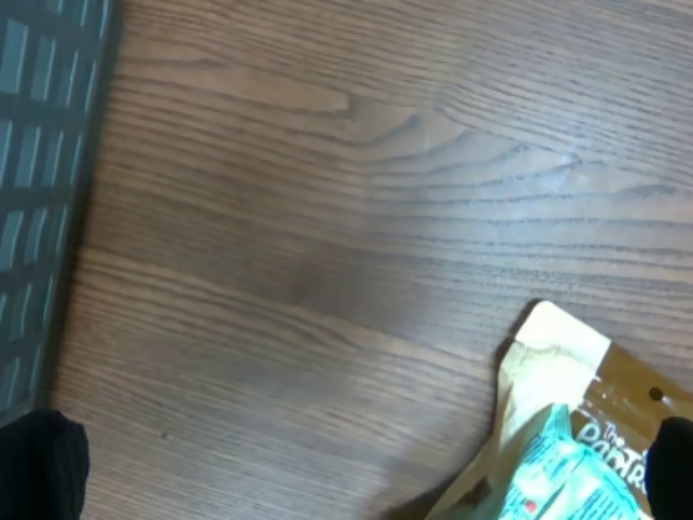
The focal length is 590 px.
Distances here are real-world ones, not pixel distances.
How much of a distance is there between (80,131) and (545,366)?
10.75 inches

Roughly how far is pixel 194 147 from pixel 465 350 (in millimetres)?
191

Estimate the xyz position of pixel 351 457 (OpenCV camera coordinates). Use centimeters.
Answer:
(0.3, 11.4, 34.6)

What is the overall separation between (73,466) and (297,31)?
0.891 feet

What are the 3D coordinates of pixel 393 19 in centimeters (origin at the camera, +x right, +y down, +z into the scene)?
(2.6, -13.2, 31.5)

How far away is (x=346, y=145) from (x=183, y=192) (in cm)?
9.6

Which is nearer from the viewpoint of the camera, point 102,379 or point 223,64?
point 223,64

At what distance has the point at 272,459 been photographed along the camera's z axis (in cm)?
34.9

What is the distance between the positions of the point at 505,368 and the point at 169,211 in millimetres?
206

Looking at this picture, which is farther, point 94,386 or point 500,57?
point 94,386

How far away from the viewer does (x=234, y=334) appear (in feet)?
1.120

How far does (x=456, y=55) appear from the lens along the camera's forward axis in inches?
12.41

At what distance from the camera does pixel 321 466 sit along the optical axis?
0.348 metres

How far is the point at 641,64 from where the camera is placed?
12.20 inches

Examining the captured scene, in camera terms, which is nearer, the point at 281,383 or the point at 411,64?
the point at 411,64

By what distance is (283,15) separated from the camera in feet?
1.044

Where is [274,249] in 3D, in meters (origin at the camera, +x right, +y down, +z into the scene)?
(-0.041, -0.006, 0.334)

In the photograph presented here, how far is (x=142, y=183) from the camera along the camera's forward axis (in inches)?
13.13

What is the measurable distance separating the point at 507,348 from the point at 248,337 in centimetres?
14.7

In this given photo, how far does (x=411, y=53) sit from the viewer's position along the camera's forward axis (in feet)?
1.038

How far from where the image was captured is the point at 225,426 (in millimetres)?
349
